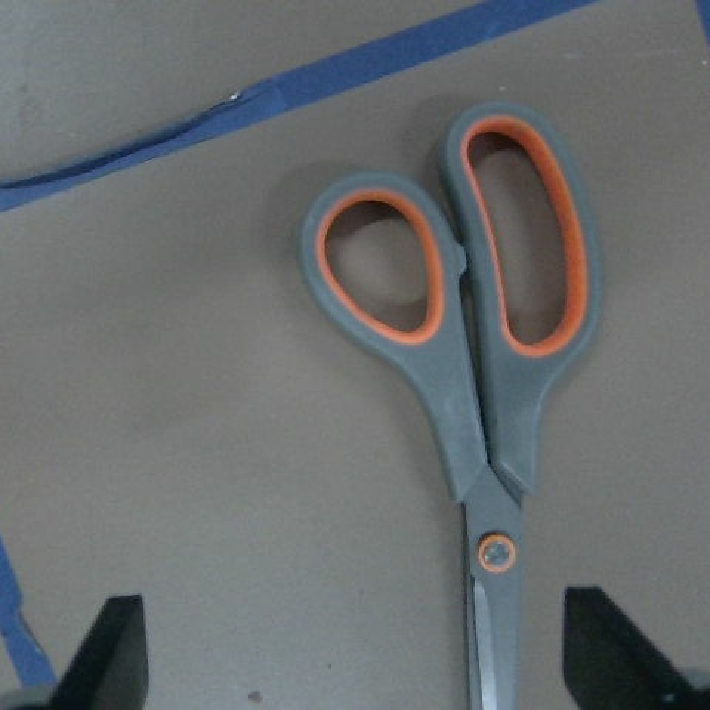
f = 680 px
Are the gripper and the scissors at pixel (474, 401) aligned to within 28 millimetres? True or false?

False.

Given the gripper's current pointing direction, how far ahead of the fingertips is the scissors at pixel (474, 401), in millimeters?

29 millimetres.

